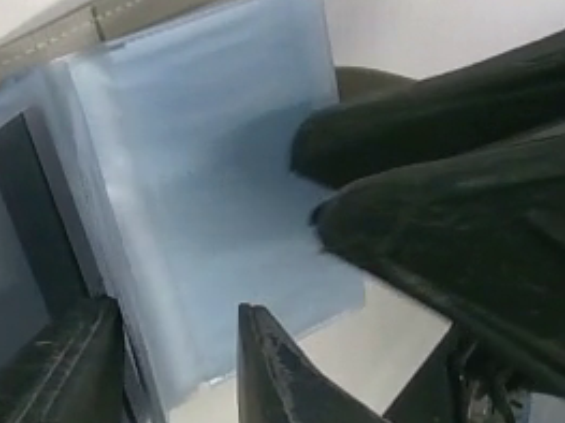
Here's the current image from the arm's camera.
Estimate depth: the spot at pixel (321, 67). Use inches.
Close to 7.5 inches.
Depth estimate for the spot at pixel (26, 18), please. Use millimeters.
The camera is 171 millimeters from the spot at pixel (26, 18).
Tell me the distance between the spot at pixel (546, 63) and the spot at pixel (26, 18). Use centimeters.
Roughly 11.0 centimeters in a straight line.
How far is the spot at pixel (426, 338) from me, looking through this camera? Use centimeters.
39.5 centimeters or so.
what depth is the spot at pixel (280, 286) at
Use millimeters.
About 203 millimeters.
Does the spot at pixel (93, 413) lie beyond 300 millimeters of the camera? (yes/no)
No
